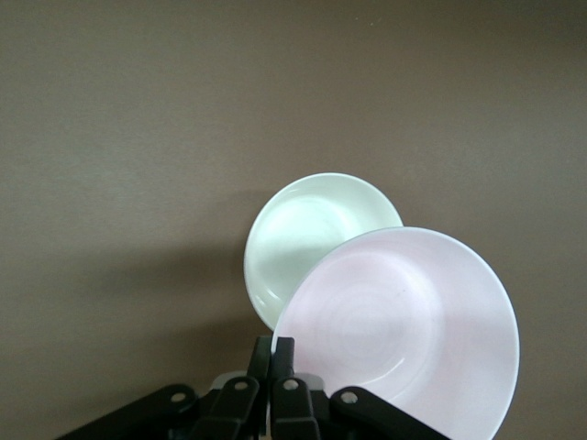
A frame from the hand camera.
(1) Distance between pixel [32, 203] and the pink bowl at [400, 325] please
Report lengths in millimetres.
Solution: Approx. 237 millimetres.
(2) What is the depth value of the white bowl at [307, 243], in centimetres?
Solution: Approx. 27.4 centimetres.
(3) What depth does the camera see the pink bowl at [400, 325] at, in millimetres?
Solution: Approx. 196 millimetres.
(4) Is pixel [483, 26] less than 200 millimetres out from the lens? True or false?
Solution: False.
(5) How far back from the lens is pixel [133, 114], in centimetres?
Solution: Approx. 24.1 centimetres.
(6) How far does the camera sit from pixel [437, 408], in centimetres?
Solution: Approx. 18.0 centimetres.
